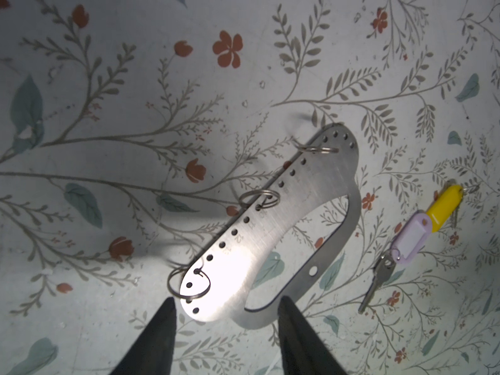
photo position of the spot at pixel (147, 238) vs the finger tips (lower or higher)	Higher
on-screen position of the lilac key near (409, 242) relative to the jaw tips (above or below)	Above
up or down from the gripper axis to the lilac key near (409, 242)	Down
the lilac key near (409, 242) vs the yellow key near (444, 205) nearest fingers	The lilac key
